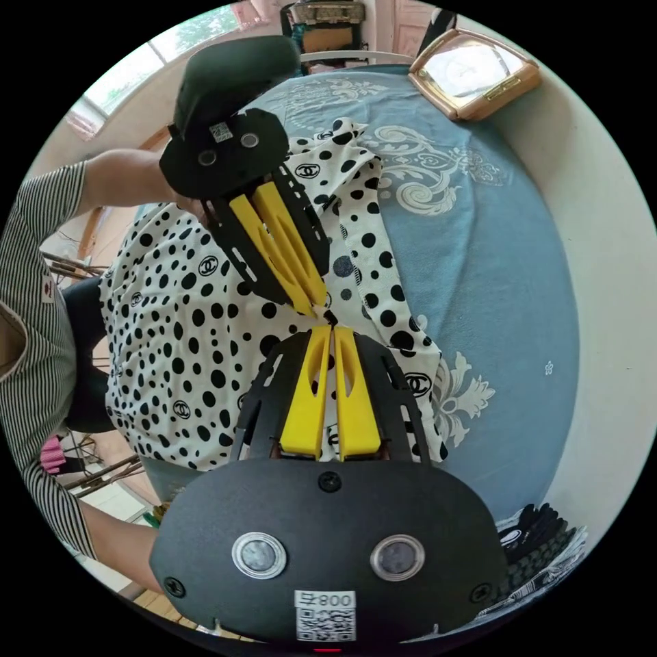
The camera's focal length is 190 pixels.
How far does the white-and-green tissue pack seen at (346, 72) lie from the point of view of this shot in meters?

Not in this picture.

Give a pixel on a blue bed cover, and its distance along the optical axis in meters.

(493, 274), 0.199m

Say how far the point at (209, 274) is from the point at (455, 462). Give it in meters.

Approximately 0.451m.

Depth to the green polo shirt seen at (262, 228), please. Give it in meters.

Not in this picture.

